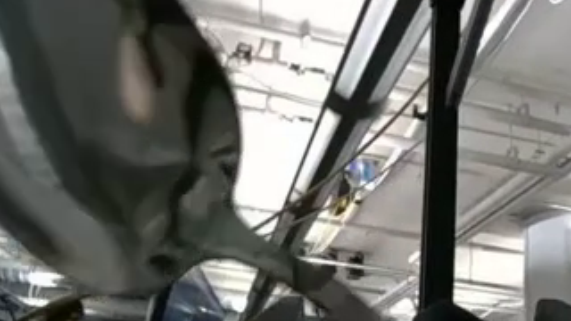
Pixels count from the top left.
Say how much deeper the spot at pixel [363, 225] sits than the spot at pixel [532, 111]. [m] Number only.
1.19
Say how much deeper the spot at pixel [491, 250] sits than the spot at pixel [307, 57]. [m] Number only.
1.47
Say how much deeper the spot at pixel [495, 255] sits than the spot at pixel [284, 123]. [m] Number only.
1.08
What's the range from the camera to the spot at pixel [327, 18] (m)? Number only.
2.70
how far is the spot at pixel [532, 111] from the spot at pixel [284, 123] in real life
[m] Number only.
1.37
Q: distance between the spot at pixel [363, 225] and the spot at pixel [495, 255] (m)? Number only.
1.15
